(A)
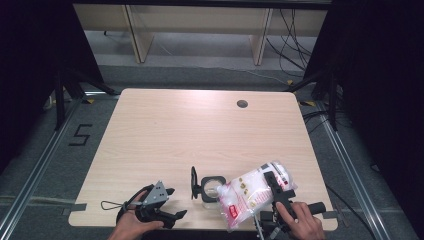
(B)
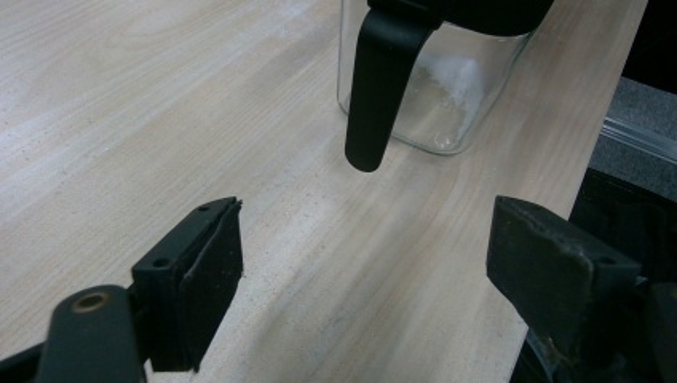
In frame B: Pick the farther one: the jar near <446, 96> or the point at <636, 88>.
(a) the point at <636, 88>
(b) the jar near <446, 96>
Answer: a
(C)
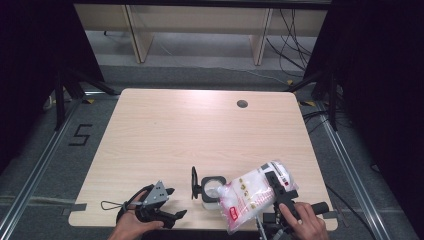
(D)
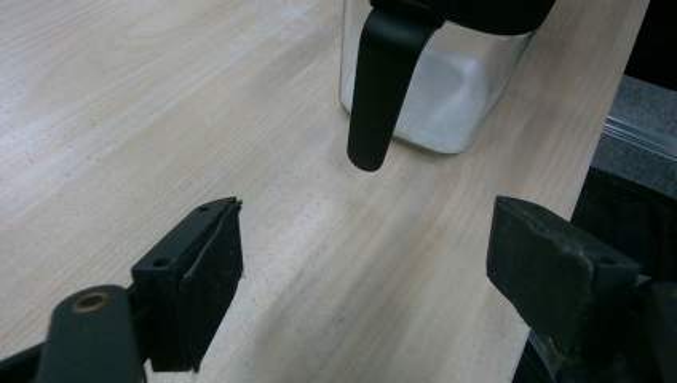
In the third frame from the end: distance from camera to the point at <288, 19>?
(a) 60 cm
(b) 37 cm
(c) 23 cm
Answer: c
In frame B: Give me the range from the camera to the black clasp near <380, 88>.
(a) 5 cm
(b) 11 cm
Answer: b
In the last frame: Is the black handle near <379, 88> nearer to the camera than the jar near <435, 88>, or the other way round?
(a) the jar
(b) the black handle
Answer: b
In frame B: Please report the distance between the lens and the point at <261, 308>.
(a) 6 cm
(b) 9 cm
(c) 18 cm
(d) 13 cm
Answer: d
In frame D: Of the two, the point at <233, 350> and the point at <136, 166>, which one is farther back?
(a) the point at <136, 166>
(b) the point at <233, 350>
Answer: a
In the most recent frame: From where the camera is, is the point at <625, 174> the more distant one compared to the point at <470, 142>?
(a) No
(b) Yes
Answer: b
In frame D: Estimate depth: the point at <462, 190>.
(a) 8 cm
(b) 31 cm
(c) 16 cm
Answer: c
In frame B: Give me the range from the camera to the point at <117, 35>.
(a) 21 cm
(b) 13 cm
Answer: a
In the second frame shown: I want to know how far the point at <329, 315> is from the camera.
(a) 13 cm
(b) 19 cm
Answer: a
